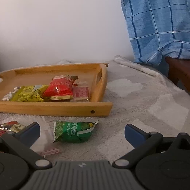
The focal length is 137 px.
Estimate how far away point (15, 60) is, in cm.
73.6
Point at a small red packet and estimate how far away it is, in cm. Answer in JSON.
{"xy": [81, 93], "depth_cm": 27.5}
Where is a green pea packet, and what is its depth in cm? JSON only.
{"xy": [74, 131], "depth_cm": 17.6}
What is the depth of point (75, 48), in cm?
67.8
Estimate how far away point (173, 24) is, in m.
0.392
